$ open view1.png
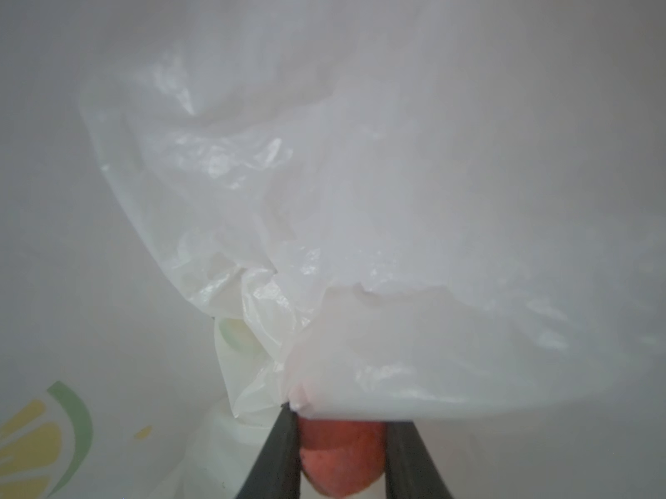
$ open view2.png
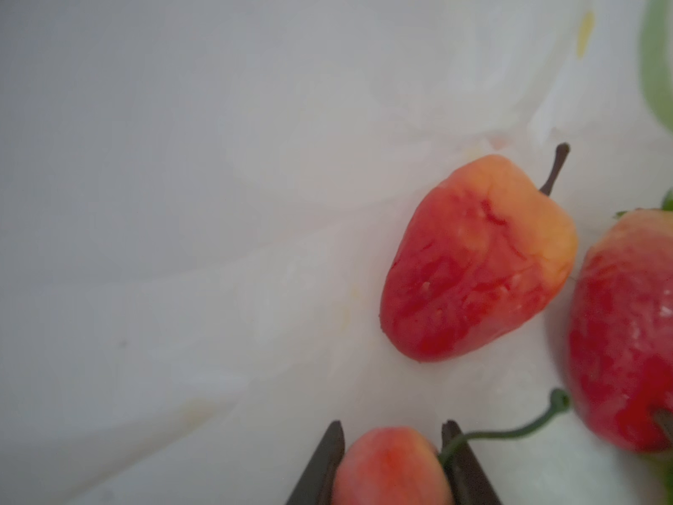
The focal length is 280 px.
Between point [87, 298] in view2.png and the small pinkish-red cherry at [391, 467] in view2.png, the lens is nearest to the small pinkish-red cherry at [391, 467] in view2.png.
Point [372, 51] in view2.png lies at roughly 201 mm from the camera.
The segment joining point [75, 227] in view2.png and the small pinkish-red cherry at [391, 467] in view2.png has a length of 207 mm.
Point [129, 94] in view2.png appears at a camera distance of 225 mm.
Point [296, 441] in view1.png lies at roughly 71 mm from the camera.
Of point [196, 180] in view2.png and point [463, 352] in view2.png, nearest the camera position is point [463, 352] in view2.png.
